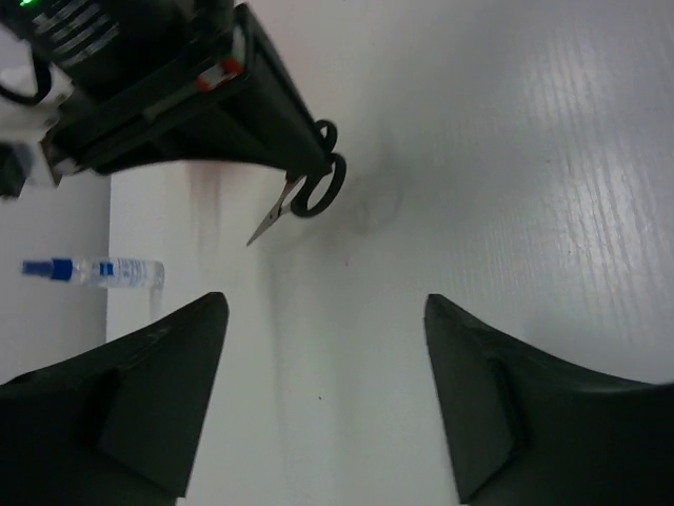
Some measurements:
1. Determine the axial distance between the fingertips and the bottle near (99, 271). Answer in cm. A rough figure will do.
17
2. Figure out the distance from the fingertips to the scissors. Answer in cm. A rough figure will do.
11
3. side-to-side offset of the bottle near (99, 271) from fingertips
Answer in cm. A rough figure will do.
23 left
